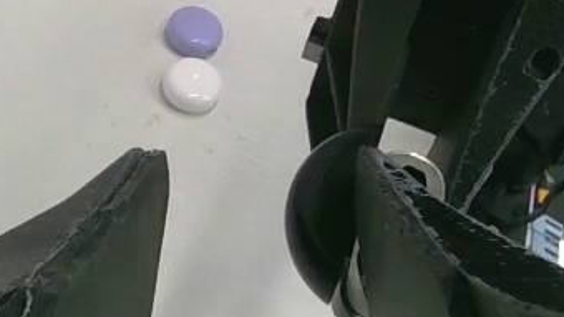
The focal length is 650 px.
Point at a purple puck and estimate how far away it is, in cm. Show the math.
Pixel: (193, 30)
Opposite edges: (165, 32), (223, 32)
Size in the image = 223 - 165 = 58 px
Physical size ≈ 5.0 cm
Distance = focal length · physical size / size in the image = 650 · 5.0 / 58 = 56.0 cm
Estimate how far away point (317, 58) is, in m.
0.24
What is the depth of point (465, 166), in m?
0.18
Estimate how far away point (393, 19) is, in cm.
18.2
